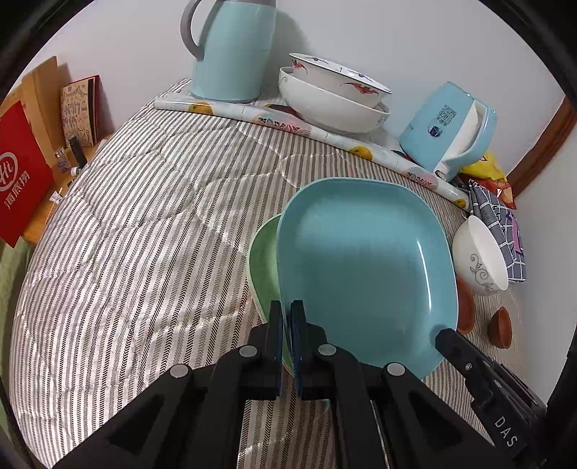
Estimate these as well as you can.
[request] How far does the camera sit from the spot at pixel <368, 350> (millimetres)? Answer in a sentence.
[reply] The estimated depth of the spot at pixel <368, 350> from the camera is 137 mm.
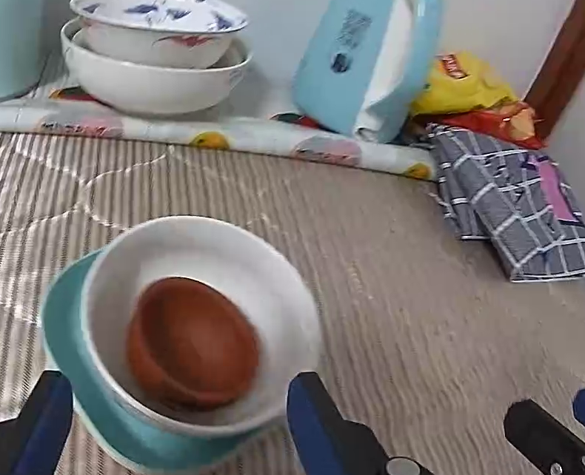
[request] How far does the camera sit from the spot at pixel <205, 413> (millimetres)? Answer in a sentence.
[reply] The estimated depth of the spot at pixel <205, 413> from the camera is 200 mm.
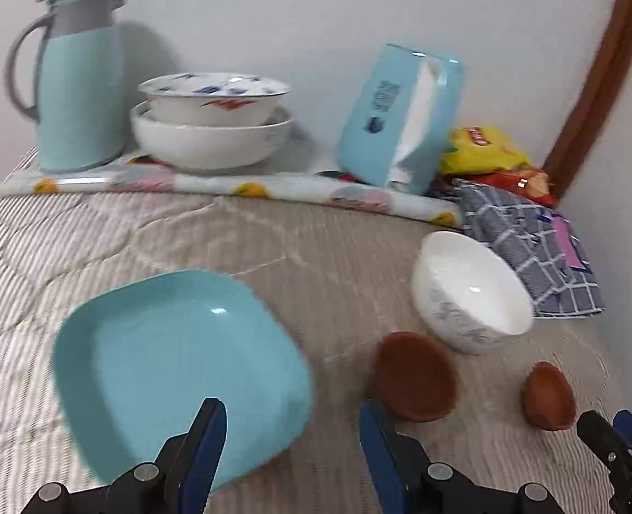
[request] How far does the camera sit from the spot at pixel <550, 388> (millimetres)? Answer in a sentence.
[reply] The estimated depth of the spot at pixel <550, 388> from the camera is 260 mm.
